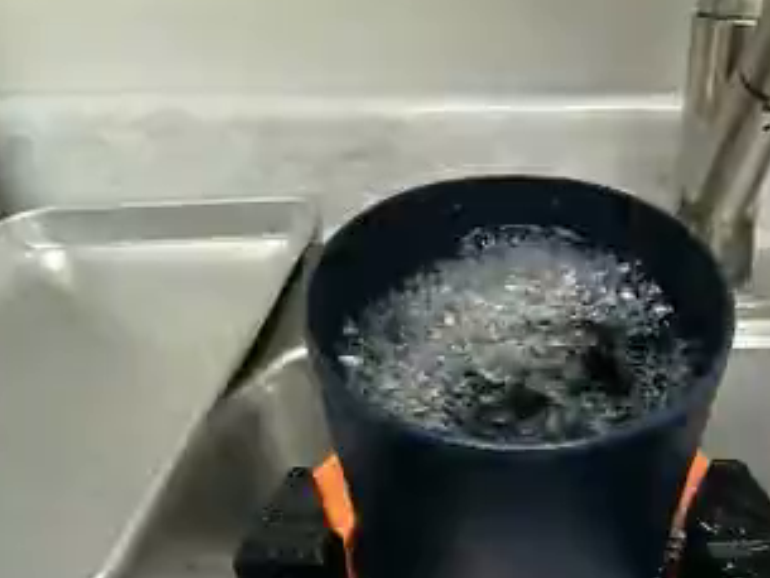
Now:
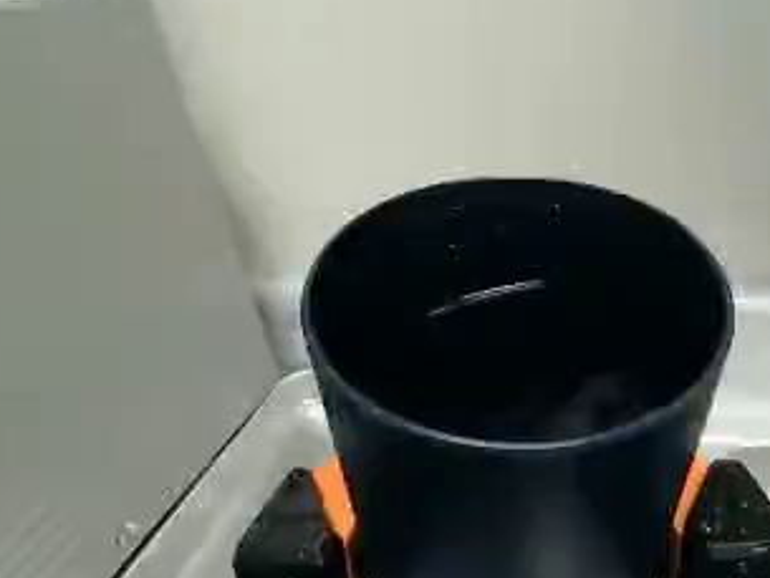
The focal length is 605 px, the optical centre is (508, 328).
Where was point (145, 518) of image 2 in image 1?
out of view
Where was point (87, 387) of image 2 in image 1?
out of view
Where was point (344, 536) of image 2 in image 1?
on the gripper
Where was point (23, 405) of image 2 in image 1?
out of view
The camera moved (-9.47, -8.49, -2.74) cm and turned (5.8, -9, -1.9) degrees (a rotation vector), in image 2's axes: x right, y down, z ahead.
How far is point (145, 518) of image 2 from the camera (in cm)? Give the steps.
Same point in image 1: out of view, so can't triangulate
Estimated depth ≈ 37.1 cm
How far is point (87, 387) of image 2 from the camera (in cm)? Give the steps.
Same point in image 1: out of view, so can't triangulate
Estimated depth ≈ 33.0 cm
